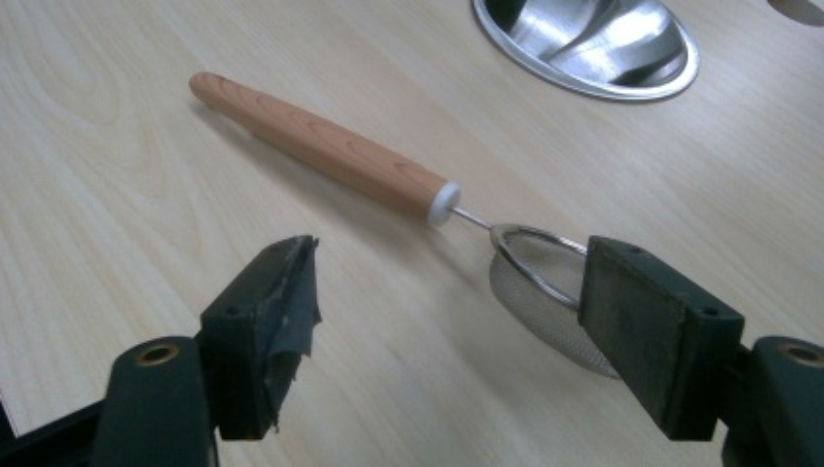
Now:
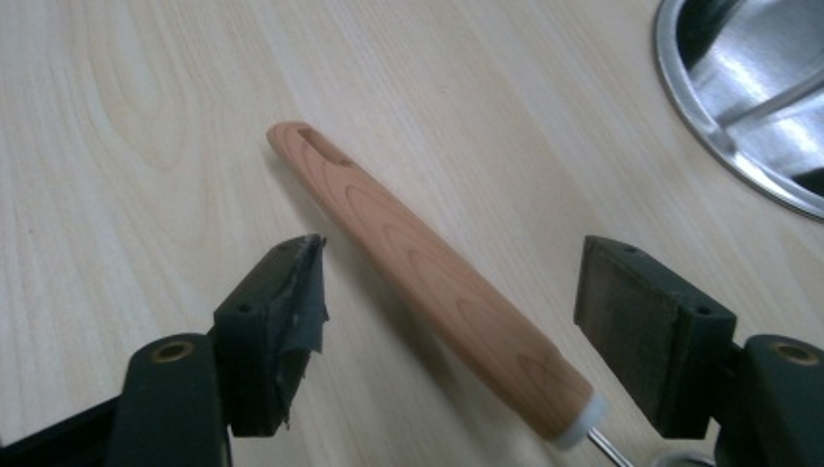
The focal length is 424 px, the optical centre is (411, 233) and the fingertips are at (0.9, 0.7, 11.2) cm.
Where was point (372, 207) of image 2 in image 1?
[279, 105]
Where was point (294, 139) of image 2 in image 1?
[211, 78]
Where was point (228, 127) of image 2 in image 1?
[155, 90]
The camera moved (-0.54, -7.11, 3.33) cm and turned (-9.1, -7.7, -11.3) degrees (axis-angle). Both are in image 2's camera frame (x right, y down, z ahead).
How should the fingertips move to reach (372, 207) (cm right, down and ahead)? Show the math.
Match in image 1: (279, 105)
Lens distortion: small
Without the rotation = (279, 105) rotated by (9.1, 7.7, 11.3) degrees = (367, 13)
Shift in y = 13 − 207 = -194 px
Pixels from centre = 13 − 233 = -220 px
Depth = (focal length × move down − pixels from centre × move ahead) ÷ shift = (424 × (-7.11) − (-220) × 3.33) ÷ (-194) = (-3014.64 − (-732.6)) ÷ (-194) = -2282.04 ÷ (-194) = 11.8 cm
Right of the camera = (x − centre x) × depth ÷ focal length = (372 − 411) × 11.8 ÷ 424 = -1.1 cm
Down from the camera = (y − centre y) × depth ÷ focal length = (207 − 233) × 11.8 ÷ 424 = -0.7 cm
From the fingertips = (right, down, depth) − fingertips = (-1.1, -0.7, 11.8) − (0.9, 0.7, 11.2) = (-2.0, -1.4, 0.6) cm
Between the fingers? maybe
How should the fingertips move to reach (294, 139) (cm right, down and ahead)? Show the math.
Match in image 1: (211, 78)
Lens distortion: small
Without the rotation = (211, 78) rotated by (9.1, 7.7, 11.3) degrees = (305, -26)
Shift in y = -26 − 139 = -165 px
Pixels from centre = -26 − 233 = -259 px
Depth = (focal length × move down − pixels from centre × move ahead) ÷ shift = (424 × (-7.11) − (-259) × 3.33) ÷ (-165) = (-3014.64 − (-862.47)) ÷ (-165) = -2152.17 ÷ (-165) = 13.0 cm
Right of the camera = (x − centre x) × depth ÷ focal length = (294 − 411) × 13.0 ÷ 424 = -3.6 cm
Down from the camera = (y − centre y) × depth ÷ focal length = (139 − 233) × 13.0 ÷ 424 = -2.9 cm
From the fingertips = (right, down, depth) − fingertips = (-3.6, -2.9, 13.0) − (0.9, 0.7, 11.2) = (-4.5, -3.6, 1.8) cm
Between the fingers? no
